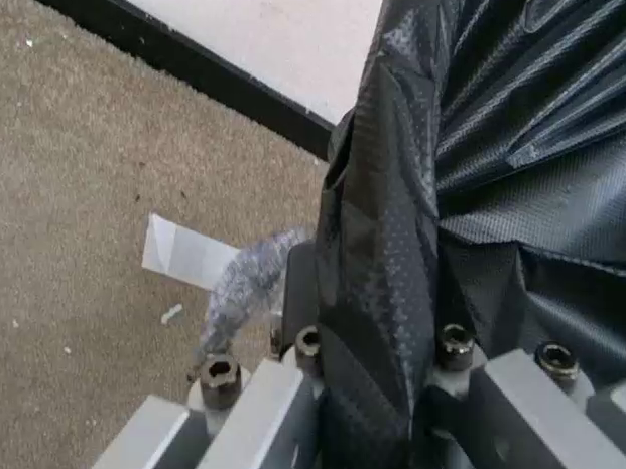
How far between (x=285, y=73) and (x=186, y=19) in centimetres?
13.6

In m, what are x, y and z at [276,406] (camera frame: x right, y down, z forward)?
(-0.006, 0.023, 0.088)

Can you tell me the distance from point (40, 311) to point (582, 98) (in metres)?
0.480

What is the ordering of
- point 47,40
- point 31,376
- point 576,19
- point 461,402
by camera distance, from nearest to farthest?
point 461,402
point 576,19
point 31,376
point 47,40

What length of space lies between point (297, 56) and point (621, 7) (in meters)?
0.493

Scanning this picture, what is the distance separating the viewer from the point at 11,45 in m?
0.531

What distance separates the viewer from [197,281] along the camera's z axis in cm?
57.8

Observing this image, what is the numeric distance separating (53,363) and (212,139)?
0.912ft

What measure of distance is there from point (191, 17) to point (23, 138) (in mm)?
209

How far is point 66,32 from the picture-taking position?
56.9cm

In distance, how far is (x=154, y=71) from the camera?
623 millimetres

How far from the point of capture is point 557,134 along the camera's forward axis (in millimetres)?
162

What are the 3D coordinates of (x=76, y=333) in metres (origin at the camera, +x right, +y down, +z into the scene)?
(-0.232, 0.073, 0.489)

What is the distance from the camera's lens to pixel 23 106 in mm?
520

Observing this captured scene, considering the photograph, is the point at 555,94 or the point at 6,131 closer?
the point at 555,94

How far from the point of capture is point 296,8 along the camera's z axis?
1.874 feet

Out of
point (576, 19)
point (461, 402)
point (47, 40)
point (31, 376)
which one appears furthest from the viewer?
point (47, 40)

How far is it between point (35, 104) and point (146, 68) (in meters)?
0.137

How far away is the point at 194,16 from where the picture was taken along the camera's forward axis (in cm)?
58.0

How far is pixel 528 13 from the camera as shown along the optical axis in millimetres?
153

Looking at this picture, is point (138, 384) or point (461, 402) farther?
point (138, 384)

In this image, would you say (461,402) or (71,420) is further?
(71,420)

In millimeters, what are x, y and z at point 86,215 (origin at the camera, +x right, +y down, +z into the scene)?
(-242, -15, 525)
